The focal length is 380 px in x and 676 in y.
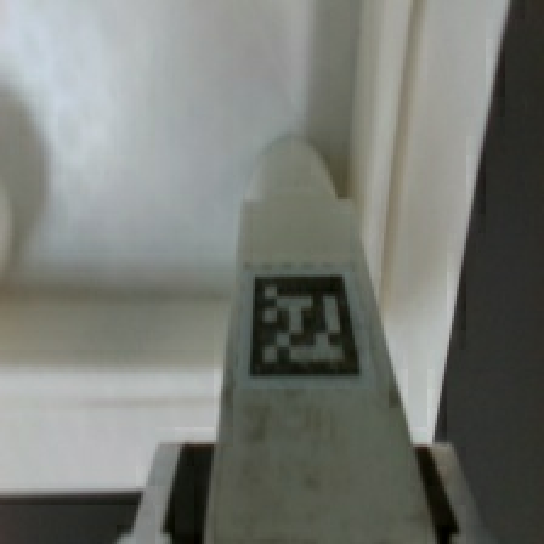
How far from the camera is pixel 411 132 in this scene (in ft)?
0.338

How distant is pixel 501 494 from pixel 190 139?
0.537ft

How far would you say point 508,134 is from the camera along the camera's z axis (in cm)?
13.3

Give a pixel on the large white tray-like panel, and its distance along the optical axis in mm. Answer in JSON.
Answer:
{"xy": [110, 365], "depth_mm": 125}

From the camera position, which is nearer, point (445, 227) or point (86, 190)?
point (445, 227)

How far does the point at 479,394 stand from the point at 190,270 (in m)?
0.122

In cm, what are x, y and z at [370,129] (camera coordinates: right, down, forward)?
(2.6, -2.2, 10.8)

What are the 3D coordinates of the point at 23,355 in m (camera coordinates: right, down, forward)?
(-0.083, 0.016, 0.126)

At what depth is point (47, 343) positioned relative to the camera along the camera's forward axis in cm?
12.9

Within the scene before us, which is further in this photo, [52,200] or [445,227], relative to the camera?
[52,200]

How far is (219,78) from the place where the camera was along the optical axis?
0.410 feet

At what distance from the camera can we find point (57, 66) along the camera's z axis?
123 millimetres

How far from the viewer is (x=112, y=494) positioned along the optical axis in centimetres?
17.3

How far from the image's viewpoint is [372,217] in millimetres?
110

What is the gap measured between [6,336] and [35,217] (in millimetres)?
25

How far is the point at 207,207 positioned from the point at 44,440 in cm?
7.0

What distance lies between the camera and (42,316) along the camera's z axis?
136mm
